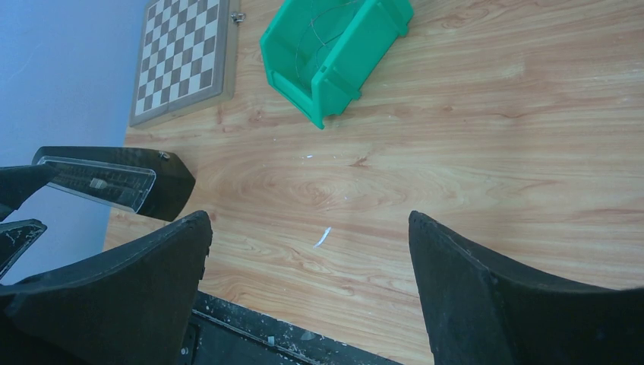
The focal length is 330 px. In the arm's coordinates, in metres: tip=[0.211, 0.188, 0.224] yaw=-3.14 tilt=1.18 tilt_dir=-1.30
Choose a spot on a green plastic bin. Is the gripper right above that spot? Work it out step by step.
Green plastic bin: at (332, 70)
Spot straight below the gripper: (432, 238)
Offset right in the picture ≈ -0.069 m
Offset up in the picture ≈ 0.170 m
Picture right, in the arm's axes = (cos(yaw), sin(yaw)) = (cos(-3.14), sin(-3.14)) = (-1.000, -0.002)
Picture up, in the arm's axes = (-sin(yaw), cos(yaw)) = (0.002, -1.000)
Move = offset right × picture right + offset up × picture up = -0.069 × (-1.000, -0.002) + 0.170 × (0.002, -1.000) = (0.069, -0.170) m
Target = tip + move = (0.211, 0.188) + (0.069, -0.170) = (0.280, 0.018) m
Length of the move = √(0.069² + (-0.170)²) = 0.183 m
Lined up (within 0.02 m)? 0.183 ≥ 0.02, so no
